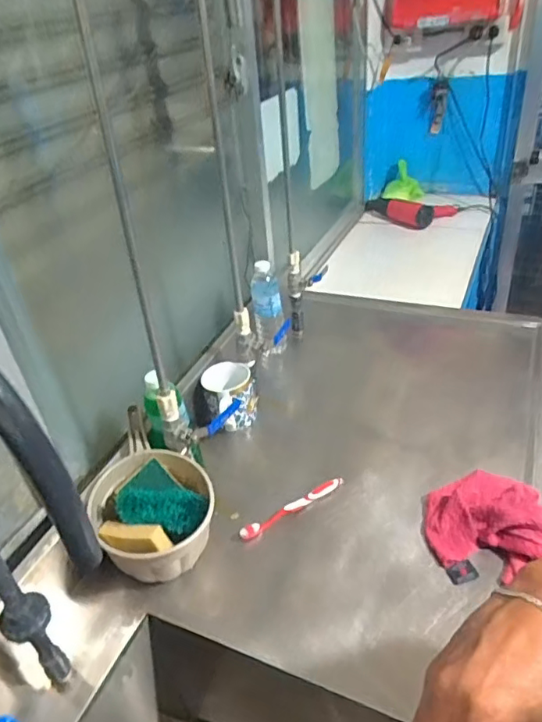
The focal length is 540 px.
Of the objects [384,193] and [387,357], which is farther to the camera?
[384,193]

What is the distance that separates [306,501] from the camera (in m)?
0.828

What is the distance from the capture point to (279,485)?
0.956 meters

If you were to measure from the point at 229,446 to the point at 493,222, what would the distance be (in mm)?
1280

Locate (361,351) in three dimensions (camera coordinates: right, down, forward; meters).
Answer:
(0.191, -0.019, 1.140)

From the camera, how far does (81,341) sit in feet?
3.176

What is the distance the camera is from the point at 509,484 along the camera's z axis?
81.8cm

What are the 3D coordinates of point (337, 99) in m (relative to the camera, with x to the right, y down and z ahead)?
(0.202, -0.792, 1.648)

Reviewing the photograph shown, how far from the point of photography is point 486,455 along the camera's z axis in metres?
0.934

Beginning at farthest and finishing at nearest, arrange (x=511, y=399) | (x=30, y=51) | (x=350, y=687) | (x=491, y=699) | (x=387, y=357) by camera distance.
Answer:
(x=387, y=357) > (x=511, y=399) > (x=30, y=51) > (x=350, y=687) > (x=491, y=699)

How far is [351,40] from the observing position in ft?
5.651

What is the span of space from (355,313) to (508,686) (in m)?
1.026

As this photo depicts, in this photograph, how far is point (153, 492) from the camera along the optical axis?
2.450 feet

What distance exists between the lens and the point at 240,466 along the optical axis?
0.964 metres

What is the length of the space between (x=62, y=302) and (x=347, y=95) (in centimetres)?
117.7

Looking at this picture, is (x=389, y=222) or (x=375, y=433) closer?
(x=375, y=433)

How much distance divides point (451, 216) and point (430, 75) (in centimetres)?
48.6

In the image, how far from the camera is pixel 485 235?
179.3cm

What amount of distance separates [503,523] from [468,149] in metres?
1.545

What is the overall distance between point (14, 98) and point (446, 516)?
3.121 ft

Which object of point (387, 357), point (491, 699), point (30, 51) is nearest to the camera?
point (491, 699)

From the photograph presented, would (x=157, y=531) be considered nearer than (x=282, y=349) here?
Yes

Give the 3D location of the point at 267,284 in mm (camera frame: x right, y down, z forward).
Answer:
(-7, -157, 1107)
